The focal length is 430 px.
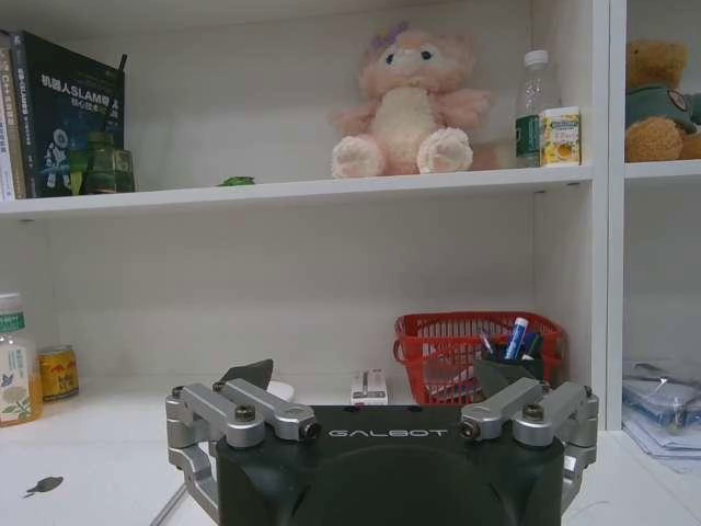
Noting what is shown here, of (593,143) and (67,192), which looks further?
(67,192)

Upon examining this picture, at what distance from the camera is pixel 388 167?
0.66 m

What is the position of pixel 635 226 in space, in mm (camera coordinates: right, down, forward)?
(505, -77, 764)

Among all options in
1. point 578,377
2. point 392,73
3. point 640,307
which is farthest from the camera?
point 640,307

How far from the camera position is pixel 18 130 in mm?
665

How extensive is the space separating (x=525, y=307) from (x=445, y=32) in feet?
1.69

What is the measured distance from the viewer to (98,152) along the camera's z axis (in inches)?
28.36

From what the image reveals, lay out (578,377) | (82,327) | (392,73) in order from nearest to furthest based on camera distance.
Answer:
(578,377), (392,73), (82,327)

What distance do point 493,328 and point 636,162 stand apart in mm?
366

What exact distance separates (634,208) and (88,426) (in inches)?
38.43

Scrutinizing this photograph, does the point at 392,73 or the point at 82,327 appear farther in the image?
the point at 82,327

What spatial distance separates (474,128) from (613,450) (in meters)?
0.48

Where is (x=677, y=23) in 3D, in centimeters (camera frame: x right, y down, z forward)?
(54.8, -41.5, 72.4)

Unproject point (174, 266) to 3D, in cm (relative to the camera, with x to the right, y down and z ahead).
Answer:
(-35.5, -0.5, 85.9)

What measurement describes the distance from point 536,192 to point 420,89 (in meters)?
0.26

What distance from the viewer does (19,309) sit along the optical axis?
682 mm

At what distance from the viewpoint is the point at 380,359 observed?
0.83 metres

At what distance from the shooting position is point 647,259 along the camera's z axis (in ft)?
2.52

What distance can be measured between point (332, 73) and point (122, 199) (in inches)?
16.92

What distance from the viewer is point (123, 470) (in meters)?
0.50

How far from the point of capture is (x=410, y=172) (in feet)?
2.14

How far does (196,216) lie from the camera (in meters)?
0.84

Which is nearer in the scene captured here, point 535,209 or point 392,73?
point 392,73
